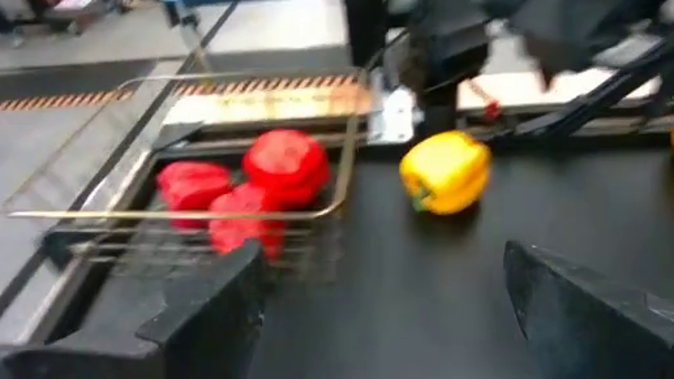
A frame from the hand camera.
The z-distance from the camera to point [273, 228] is 41 centimeters.
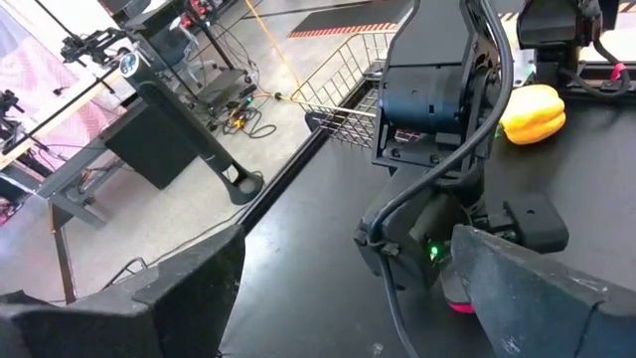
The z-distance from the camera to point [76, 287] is 232 centimeters.
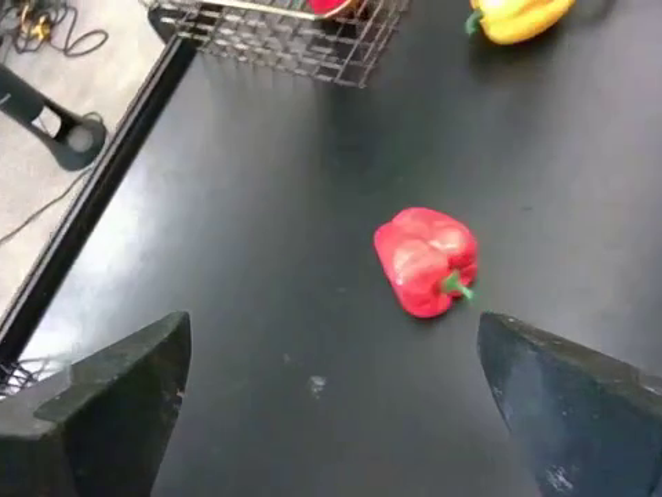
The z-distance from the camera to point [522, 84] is 41 centimeters.
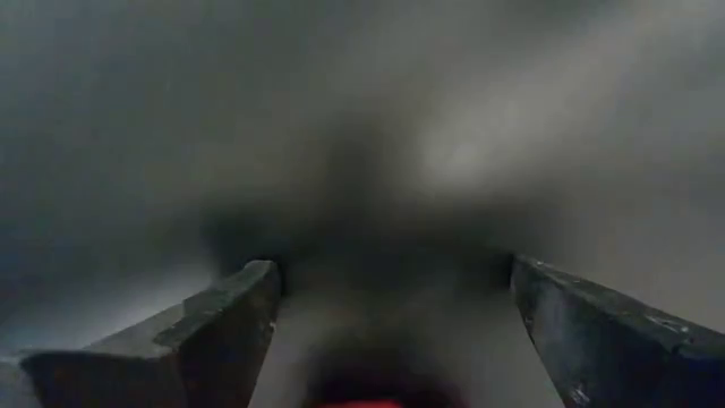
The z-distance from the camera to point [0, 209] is 9 centimeters.
